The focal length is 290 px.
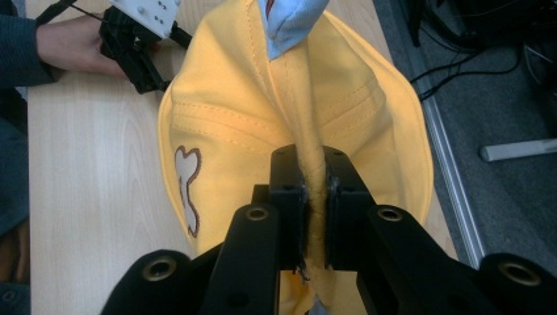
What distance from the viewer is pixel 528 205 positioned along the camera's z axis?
1.310m

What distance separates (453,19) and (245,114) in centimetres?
179.3

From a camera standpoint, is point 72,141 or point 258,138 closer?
point 258,138

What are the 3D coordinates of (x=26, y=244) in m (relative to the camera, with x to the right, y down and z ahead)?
(-0.330, 0.115, 0.373)

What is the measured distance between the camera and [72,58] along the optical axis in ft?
1.200

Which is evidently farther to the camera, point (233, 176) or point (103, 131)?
point (103, 131)

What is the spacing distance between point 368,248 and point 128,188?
393 mm

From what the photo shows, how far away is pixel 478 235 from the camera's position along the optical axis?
1.209 m

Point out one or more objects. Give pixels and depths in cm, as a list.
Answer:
- yellow cloth (314, 197): 9.0 cm

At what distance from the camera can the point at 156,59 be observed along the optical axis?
17.69 inches

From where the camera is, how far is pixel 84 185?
381 mm

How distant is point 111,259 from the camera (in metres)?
0.366

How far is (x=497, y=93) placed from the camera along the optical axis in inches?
56.99

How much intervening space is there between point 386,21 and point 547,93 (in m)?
0.968

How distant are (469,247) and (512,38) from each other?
113.6cm

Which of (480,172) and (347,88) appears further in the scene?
(480,172)

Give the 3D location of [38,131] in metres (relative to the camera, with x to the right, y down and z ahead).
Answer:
(-0.326, -0.034, 0.386)

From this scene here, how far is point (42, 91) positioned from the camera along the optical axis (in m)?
0.400
